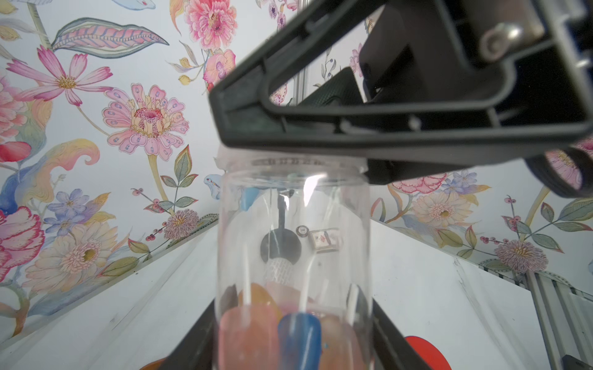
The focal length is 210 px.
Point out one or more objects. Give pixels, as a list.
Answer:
- candies (250, 333)

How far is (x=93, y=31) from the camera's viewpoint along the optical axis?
0.332 meters

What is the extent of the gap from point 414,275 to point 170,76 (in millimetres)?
686

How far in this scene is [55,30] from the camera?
11.87 inches

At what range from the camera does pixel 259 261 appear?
0.233 feet

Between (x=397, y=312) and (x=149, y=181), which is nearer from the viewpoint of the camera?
(x=397, y=312)

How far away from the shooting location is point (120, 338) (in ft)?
1.134

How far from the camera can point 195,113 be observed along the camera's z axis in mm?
500

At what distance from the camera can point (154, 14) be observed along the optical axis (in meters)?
0.387

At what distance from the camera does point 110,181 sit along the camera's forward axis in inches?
15.84

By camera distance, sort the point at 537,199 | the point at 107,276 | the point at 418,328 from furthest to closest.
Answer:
the point at 537,199, the point at 107,276, the point at 418,328

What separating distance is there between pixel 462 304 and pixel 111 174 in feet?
2.472

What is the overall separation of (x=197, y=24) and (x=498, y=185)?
79.0 centimetres

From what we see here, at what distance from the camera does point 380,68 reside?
0.089 metres

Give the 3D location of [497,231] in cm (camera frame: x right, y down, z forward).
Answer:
(53.3, 12.5, 54.2)

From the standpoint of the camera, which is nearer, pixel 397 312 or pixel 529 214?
pixel 397 312

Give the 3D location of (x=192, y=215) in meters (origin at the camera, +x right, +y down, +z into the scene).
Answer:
(-0.279, 0.090, 0.572)

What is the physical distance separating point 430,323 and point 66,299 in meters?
0.701
